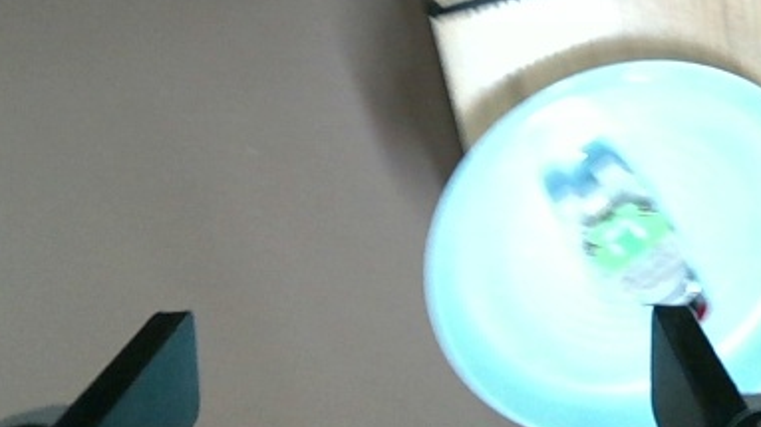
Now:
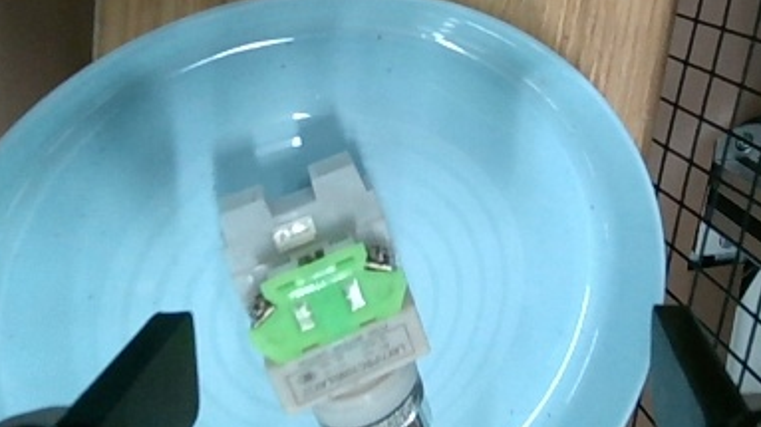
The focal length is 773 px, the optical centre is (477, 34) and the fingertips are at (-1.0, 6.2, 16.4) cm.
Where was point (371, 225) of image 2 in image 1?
[636, 193]
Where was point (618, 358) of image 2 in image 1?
out of view
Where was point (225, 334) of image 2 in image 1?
[576, 266]
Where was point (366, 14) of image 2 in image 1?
[596, 82]
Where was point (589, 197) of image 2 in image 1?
out of view
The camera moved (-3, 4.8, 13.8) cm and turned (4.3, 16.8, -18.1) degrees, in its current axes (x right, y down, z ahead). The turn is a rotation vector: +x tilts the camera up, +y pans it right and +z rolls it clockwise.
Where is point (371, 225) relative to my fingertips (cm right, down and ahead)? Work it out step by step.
Match in image 1: (636, 193)
Lens distortion: small
Corrected for the turn = (636, 193) rotated by (-4.3, -16.8, 18.1) degrees = (344, 259)
Shift in y = 259 - 225 = 34 px
Pixels from centre = 259 - 34 = 225 px
Depth = (focal length * move down - pixels from centre * move ahead) / shift = (773 * 4.8 - 225 * 13.8) / 34 = (3710.4 - 3105) / 34 = 605.4 / 34 = 17.8 cm
Right of the camera = (x - centre x) * depth / focal length = (371 - 477) * 17.8 / 773 = -2.4 cm
Down from the camera = (y - centre y) * depth / focal length = (225 - 34) * 17.8 / 773 = 4.4 cm
Offset = (right, down, depth) - fingertips = (-2.4, 4.4, 17.8) - (-1.0, 6.2, 16.4) = (-1.4, -1.8, 1.4) cm
Would the fingertips close on that exact spot? no
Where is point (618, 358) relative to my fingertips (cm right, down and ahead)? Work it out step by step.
Match in image 1: out of view, so can't triangulate
Depth by eye ~ 22.6 cm
Right of the camera = (x - centre x) * depth / focal length = (618 - 477) * 22.6 / 773 = 4.1 cm
Down from the camera = (y - centre y) * depth / focal length = (358 - 34) * 22.6 / 773 = 9.5 cm
Offset = (right, down, depth) - fingertips = (4.1, 9.5, 22.6) - (-1.0, 6.2, 16.4) = (5.1, 3.3, 6.2) cm
Would the fingertips close on that exact spot? no
